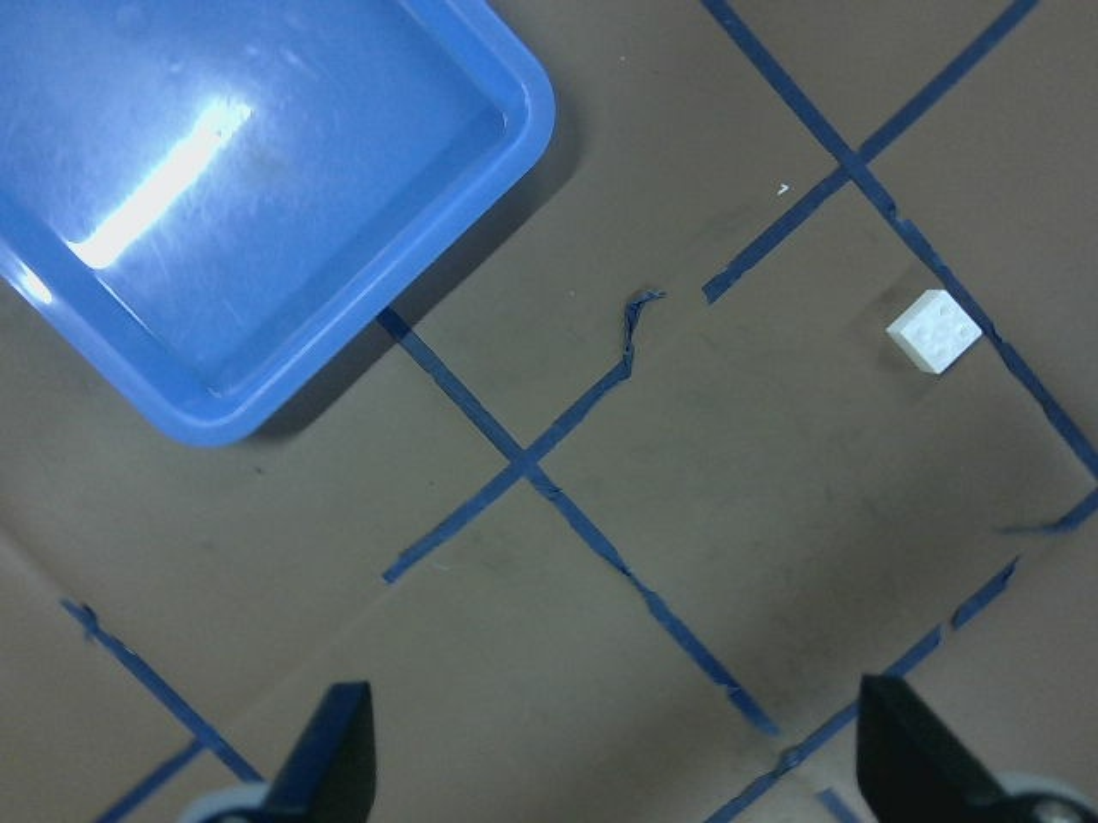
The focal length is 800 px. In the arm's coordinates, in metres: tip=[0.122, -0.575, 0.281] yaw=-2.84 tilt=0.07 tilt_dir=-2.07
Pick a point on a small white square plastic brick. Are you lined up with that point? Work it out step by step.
Small white square plastic brick: pixel (935, 330)
Spot straight below the gripper: (551, 483)
Offset right in the picture ≈ 0.203 m
Offset up in the picture ≈ 0.079 m
Picture right, in the arm's axes = (cos(yaw), sin(yaw)) = (cos(-2.84), sin(-2.84)) = (-0.955, -0.297)
Picture up, in the arm's axes = (-sin(yaw), cos(yaw)) = (0.297, -0.955)
Move = offset right × picture right + offset up × picture up = 0.203 × (-0.955, -0.297) + 0.079 × (0.297, -0.955) = (-0.170, -0.136) m
New position = tip + move = (0.122, -0.575) + (-0.170, -0.136) = (-0.048, -0.711) m
Distance to move = √((-0.170)² + (-0.136)²) = 0.218 m
Lined up (within 0.02 m)? 0.218 ≥ 0.02, so no
